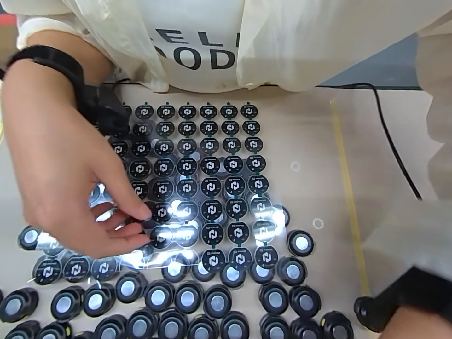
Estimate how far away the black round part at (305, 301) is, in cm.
20.9
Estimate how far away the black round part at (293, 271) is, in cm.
21.8
